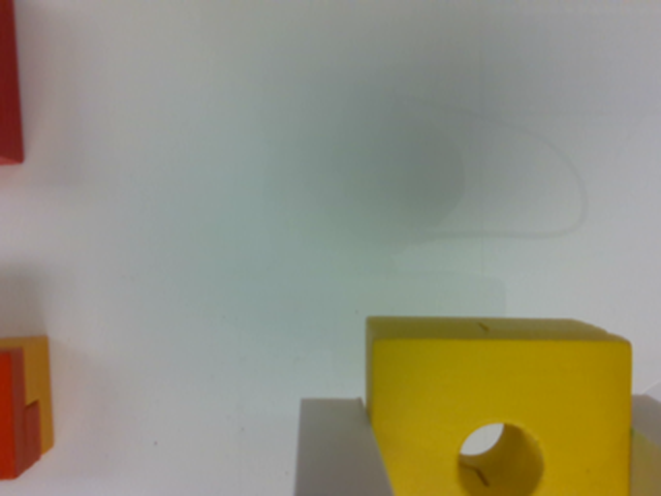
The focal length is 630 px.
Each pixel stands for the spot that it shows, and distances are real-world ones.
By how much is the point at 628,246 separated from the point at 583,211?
2.1 centimetres

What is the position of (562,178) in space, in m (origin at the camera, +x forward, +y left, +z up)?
(0.230, -0.083, 0.024)

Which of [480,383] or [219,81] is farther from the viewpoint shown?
[219,81]

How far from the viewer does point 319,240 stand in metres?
0.227

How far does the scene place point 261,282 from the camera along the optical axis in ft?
0.745

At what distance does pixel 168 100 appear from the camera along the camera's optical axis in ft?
0.735

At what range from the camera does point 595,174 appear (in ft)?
0.756

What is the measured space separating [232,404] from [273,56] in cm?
12.5

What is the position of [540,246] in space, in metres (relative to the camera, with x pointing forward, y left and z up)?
(0.230, -0.075, 0.000)

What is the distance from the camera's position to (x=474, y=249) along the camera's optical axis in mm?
230

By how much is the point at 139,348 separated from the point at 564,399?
6.18 inches

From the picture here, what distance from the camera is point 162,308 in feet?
0.743

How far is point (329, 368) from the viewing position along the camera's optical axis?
0.229 metres

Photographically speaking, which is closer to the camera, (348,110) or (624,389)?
(624,389)

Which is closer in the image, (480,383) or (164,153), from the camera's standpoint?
(480,383)

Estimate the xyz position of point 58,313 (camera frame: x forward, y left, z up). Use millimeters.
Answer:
(225, 96, -24)

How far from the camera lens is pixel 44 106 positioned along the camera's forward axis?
0.223 metres

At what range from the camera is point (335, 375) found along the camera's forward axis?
0.229m

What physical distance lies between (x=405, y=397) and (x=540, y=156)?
0.469ft

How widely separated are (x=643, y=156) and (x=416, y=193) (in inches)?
3.28

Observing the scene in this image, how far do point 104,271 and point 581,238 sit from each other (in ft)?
0.562
